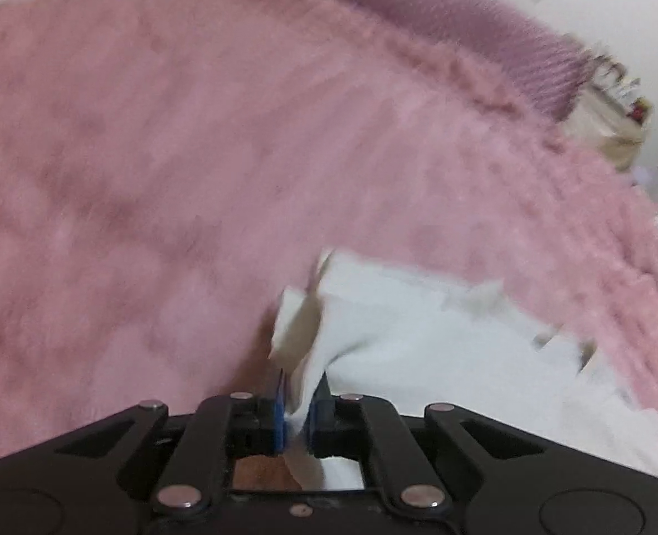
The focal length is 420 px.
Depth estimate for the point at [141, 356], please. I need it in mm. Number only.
231

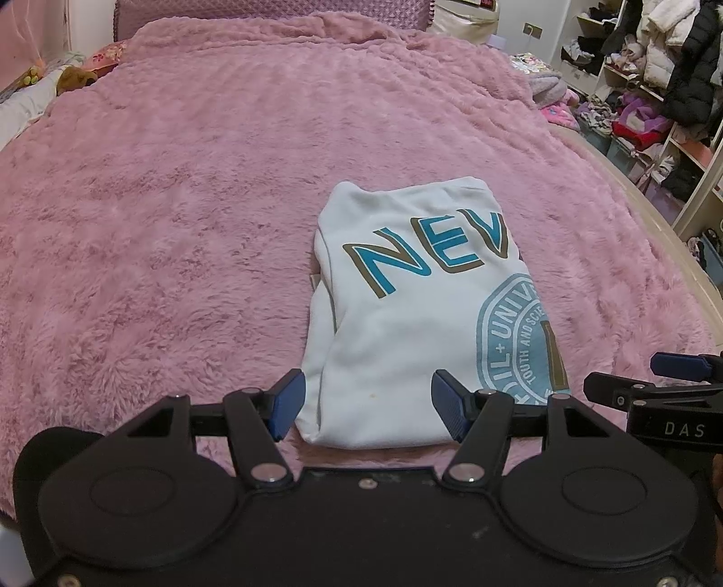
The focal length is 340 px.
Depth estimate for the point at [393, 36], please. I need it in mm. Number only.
1168

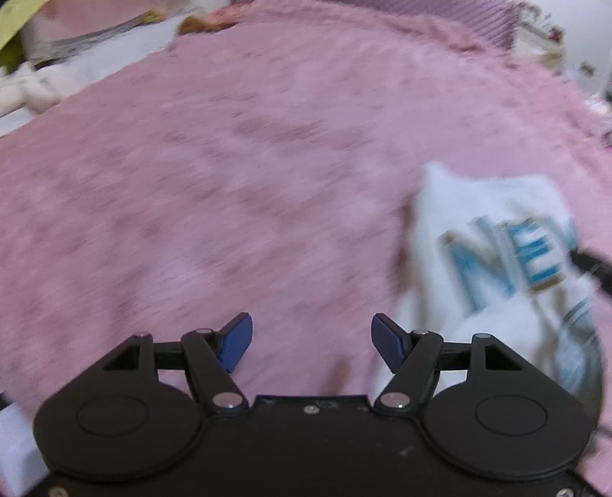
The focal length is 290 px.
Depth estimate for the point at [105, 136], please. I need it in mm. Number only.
394

